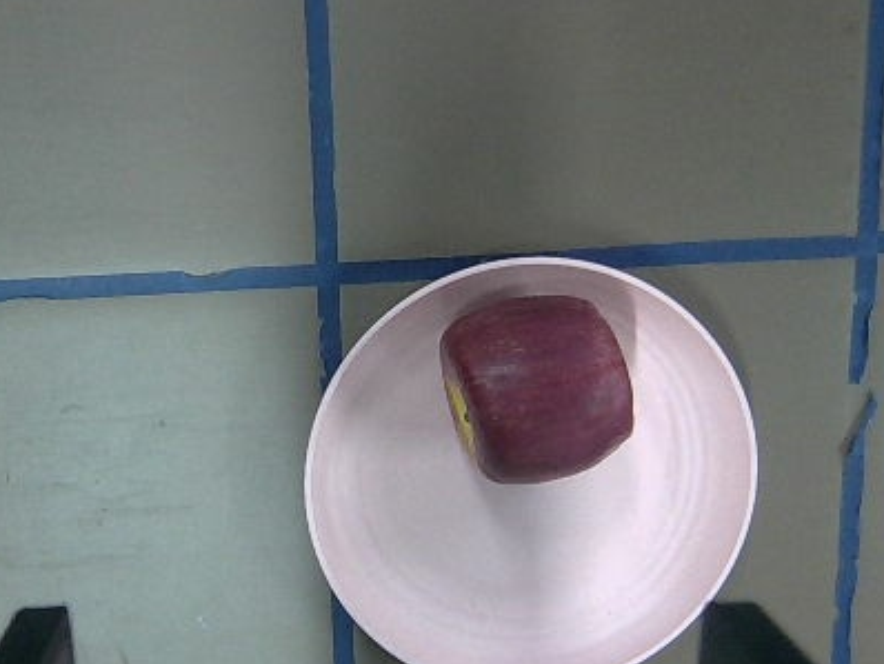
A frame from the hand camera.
How wide must the gripper open to fit around the wide pink plate?
1. 4.4 inches
2. 13.6 inches
3. 2.5 inches
4. 7.7 inches
Answer: 4. 7.7 inches
So how far away from us is the wide pink plate in this picture?
1. 19.0 inches
2. 36.2 inches
Answer: 1. 19.0 inches
